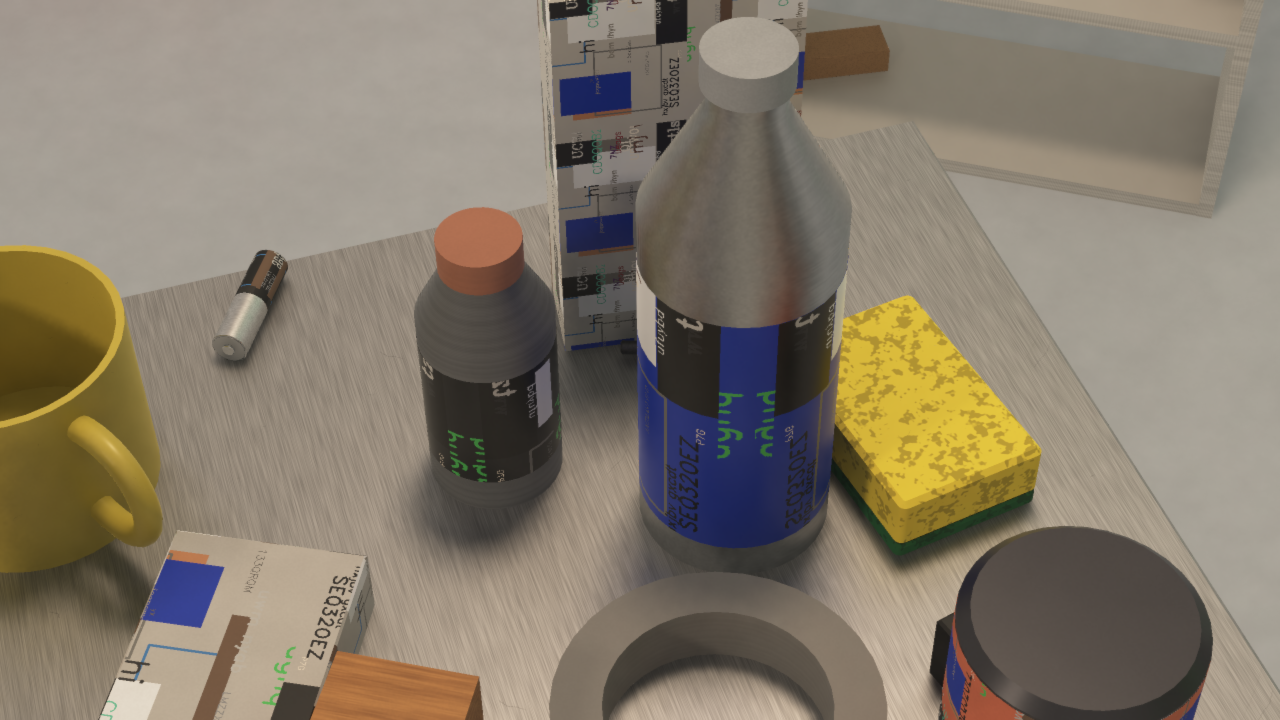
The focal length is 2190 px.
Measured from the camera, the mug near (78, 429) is 74.6 cm away.
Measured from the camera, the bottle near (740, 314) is 68.9 cm away.
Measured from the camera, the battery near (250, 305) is 86.2 cm away.
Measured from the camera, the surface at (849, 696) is 71.8 cm away.
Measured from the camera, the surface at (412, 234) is 90.9 cm away.
